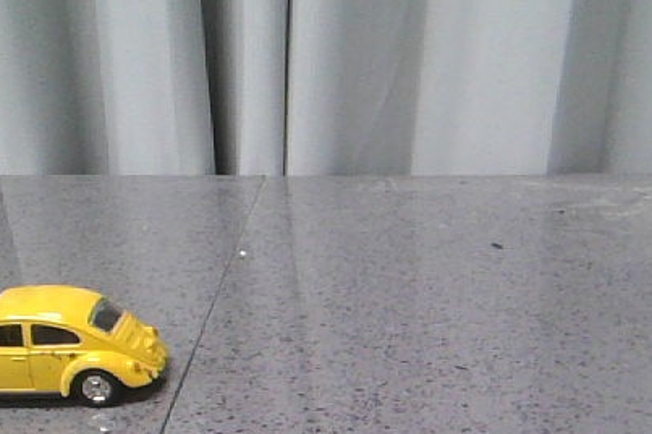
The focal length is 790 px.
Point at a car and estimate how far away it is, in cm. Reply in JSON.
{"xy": [33, 345], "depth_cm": 31.9}
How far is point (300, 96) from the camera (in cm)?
65.6
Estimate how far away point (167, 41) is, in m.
0.633
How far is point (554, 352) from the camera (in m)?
0.370
